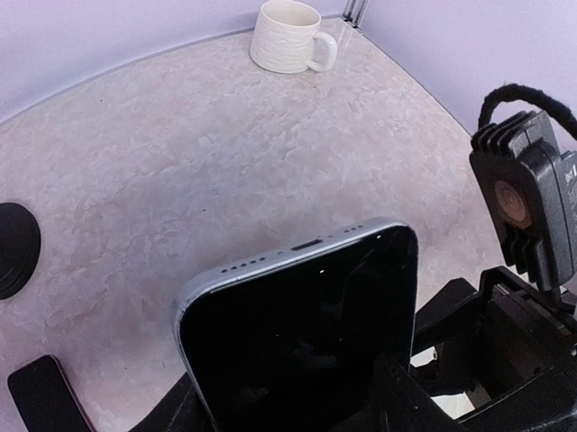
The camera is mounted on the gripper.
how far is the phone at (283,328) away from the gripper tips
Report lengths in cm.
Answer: 2.9
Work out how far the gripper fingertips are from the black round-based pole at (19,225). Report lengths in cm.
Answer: 33.7
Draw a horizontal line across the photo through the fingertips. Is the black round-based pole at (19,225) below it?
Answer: no
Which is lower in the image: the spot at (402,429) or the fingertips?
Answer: the spot at (402,429)
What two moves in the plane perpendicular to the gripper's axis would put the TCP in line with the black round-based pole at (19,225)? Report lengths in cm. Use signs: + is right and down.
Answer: (-29.2, 3.5)
